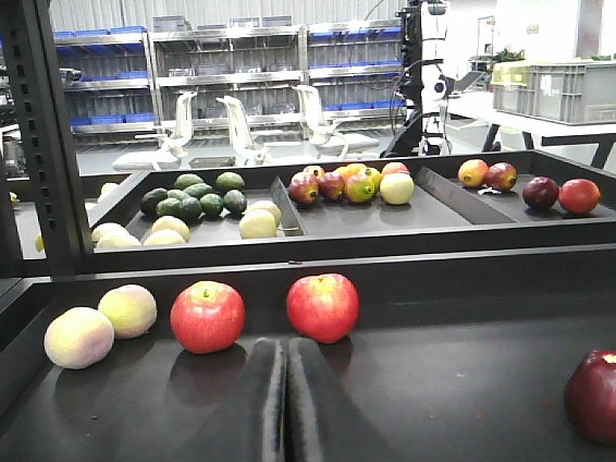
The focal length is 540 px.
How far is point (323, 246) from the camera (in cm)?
91.3
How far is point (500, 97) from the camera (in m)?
2.554
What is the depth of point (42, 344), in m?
0.755
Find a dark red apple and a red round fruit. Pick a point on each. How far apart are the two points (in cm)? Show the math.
Dark red apple: pixel (321, 302), depth ≈ 69.3 cm
Red round fruit: pixel (207, 313), depth ≈ 68.1 cm
Difference in the image plane ≈ 14.6 cm
Depth difference = 69.3 - 68.1 = 1.2 cm
Total distance = sqrt(difference in the image plane^2 + depth difference^2) = sqrt(14.6^2 + 1.2^2) = 14.6 cm
